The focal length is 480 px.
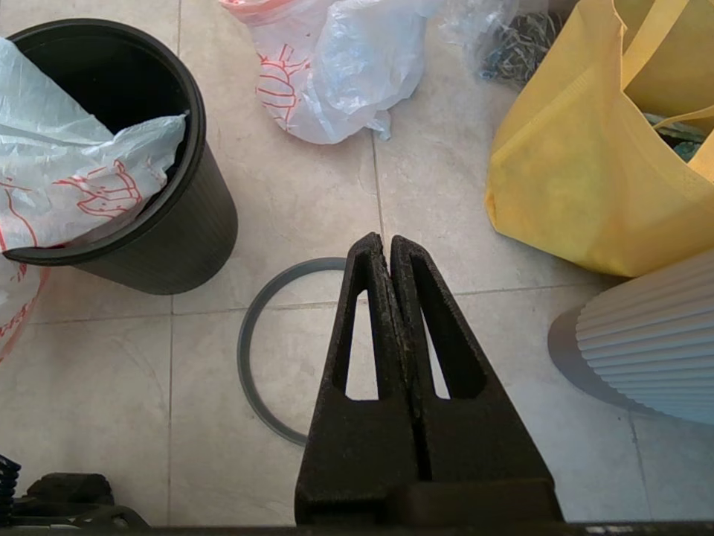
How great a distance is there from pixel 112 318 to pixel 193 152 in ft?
1.109

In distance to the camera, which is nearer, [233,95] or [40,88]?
[40,88]

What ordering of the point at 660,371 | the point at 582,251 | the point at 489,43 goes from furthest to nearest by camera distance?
the point at 489,43, the point at 582,251, the point at 660,371

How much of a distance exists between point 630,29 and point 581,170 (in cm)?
14.4

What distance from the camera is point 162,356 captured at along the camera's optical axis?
2.109ft

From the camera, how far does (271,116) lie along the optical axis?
730mm

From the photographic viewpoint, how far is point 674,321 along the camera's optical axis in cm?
40.8

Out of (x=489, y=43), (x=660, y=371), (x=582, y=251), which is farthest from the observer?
(x=489, y=43)

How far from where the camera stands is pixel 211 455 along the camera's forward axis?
61.0 centimetres

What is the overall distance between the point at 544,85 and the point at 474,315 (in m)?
0.302

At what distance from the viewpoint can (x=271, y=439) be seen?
0.618m

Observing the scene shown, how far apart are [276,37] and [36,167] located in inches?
12.27

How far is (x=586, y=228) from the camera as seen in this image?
558 millimetres

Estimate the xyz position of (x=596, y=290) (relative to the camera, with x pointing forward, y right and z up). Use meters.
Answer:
(0.674, 0.338, -0.032)

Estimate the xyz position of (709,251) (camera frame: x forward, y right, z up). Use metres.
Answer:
(0.409, 0.302, 0.014)

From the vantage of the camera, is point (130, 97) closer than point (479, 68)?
Yes

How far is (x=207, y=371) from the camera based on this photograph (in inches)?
25.13

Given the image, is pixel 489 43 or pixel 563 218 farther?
pixel 489 43

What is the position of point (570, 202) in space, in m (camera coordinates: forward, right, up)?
(0.562, 0.251, 0.076)

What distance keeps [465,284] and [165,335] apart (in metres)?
0.422

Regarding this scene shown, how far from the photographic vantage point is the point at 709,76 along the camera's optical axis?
0.449m

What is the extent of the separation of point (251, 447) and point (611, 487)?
467 millimetres

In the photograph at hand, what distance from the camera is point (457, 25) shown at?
29.49 inches
